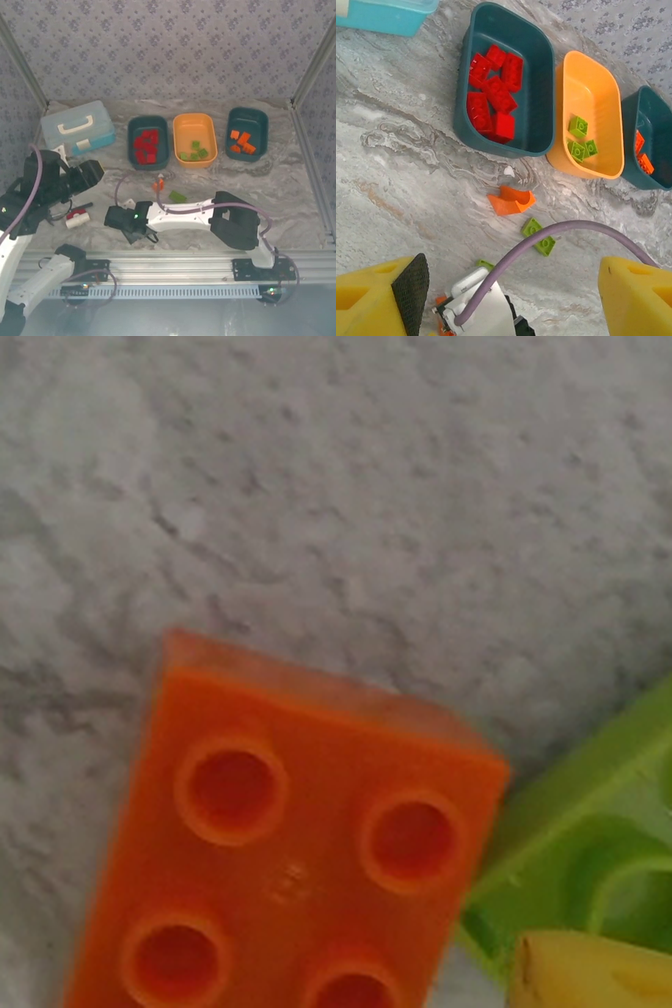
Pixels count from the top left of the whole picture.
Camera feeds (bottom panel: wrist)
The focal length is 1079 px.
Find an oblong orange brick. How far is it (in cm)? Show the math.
Position in the image: (279, 929)
Edge pixels: (96, 888), (429, 985)
Apparent size = √((429 − 96)² + (985 − 888)²) = 347 px
Actual size ≈ 3.1 cm
Distance from the camera = focal length × actual size ÷ apparent size = 1079 × 3.1 ÷ 347 = 9.6 cm
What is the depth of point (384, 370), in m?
0.108
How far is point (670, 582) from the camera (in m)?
0.112
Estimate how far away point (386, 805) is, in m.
0.091
